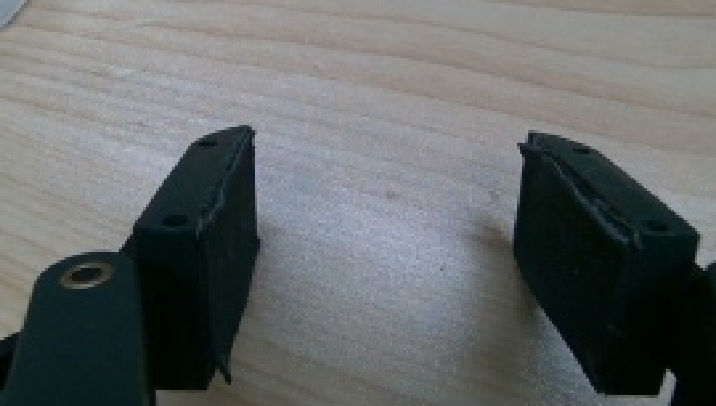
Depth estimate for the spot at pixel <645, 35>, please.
13.7 cm
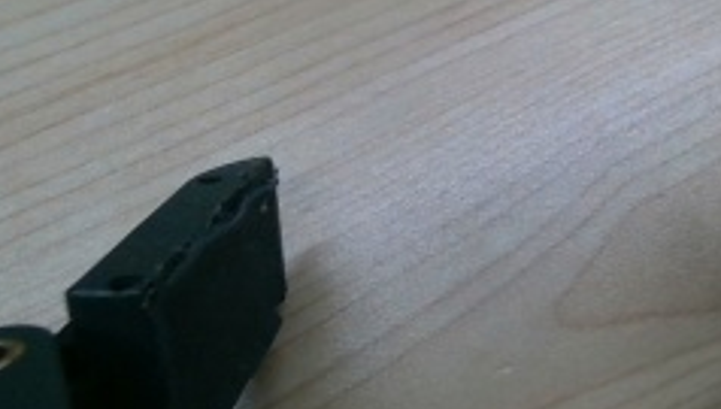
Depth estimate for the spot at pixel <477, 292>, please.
10.4 cm
